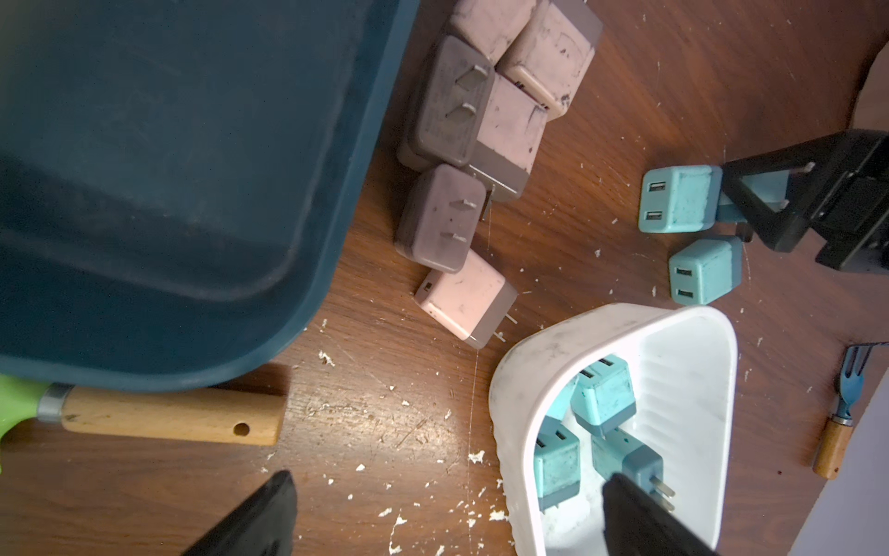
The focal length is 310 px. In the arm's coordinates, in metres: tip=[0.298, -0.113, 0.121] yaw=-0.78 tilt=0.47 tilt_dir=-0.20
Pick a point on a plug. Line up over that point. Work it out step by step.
Plug: at (603, 400)
Going straight down, the gripper lands at: (377, 344)
Offset right in the image ≈ 0.150 m
Offset up in the image ≈ -0.050 m
Image right, in the arm's axes = (cos(yaw), sin(yaw)) = (cos(-0.78), sin(-0.78)) = (0.711, -0.703)
Image up, in the arm's axes = (-sin(yaw), cos(yaw)) = (0.703, 0.711)
Move = offset right × image right + offset up × image up = 0.150 × (0.711, -0.703) + (-0.050) × (0.703, 0.711) = (0.071, -0.141) m
Goal = tip + move = (0.298, -0.113) + (0.071, -0.141) = (0.369, -0.254) m
Distance to move = √(0.071² + (-0.141)²) = 0.158 m
Lined up to begin with (within 0.02 m)? 0.158 ≥ 0.02, so no
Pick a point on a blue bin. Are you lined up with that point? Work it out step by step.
Blue bin: at (190, 120)
Going straight down, the gripper lands at: (377, 344)
Offset right in the image ≈ -0.076 m
Offset up in the image ≈ 0.108 m
Image right, in the arm's axes = (cos(yaw), sin(yaw)) = (cos(-0.78), sin(-0.78)) = (0.711, -0.703)
Image up, in the arm's axes = (-sin(yaw), cos(yaw)) = (0.703, 0.711)
Move = offset right × image right + offset up × image up = -0.076 × (0.711, -0.703) + 0.108 × (0.703, 0.711) = (0.022, 0.130) m
Goal = tip + move = (0.298, -0.113) + (0.022, 0.130) = (0.320, 0.017) m
Distance to move = √(0.022² + 0.130²) = 0.132 m
Lined up (within 0.02 m)? 0.132 ≥ 0.02, so no
